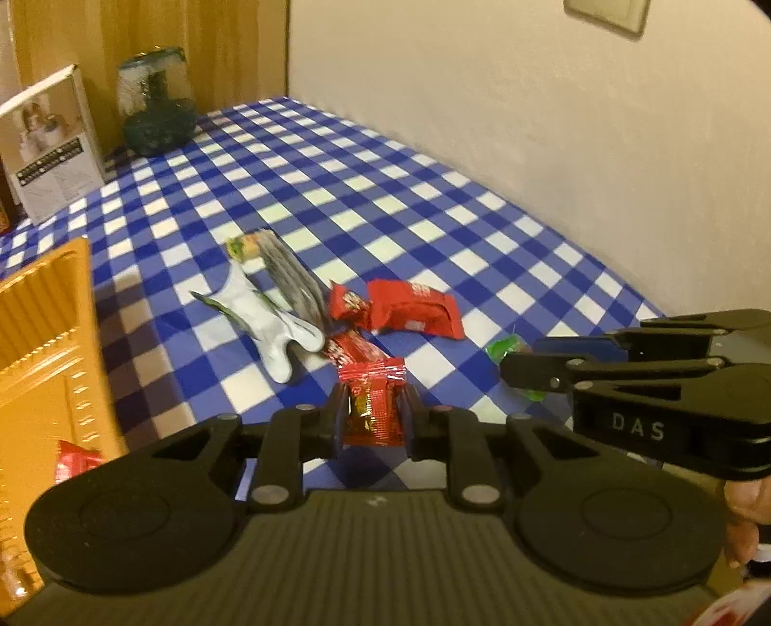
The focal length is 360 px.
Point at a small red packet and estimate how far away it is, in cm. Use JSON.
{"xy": [416, 307], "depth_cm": 25.0}
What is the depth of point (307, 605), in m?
0.035
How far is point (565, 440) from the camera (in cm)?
7.7
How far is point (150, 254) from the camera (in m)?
0.300
